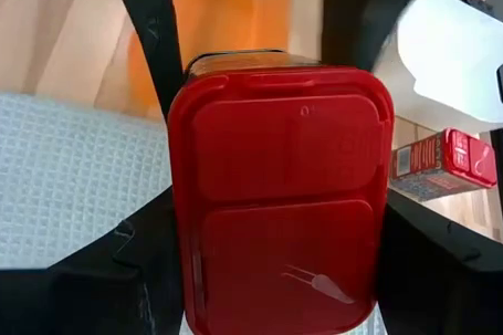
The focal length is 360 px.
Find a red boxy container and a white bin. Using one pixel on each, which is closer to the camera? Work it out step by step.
Red boxy container: pixel (280, 125), depth ≈ 7.2 cm
White bin: pixel (450, 45), depth ≈ 49.2 cm
Depths: 7.2 < 49.2
Answer: red boxy container
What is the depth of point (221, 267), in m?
0.078
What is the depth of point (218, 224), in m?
0.076
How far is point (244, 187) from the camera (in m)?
0.074
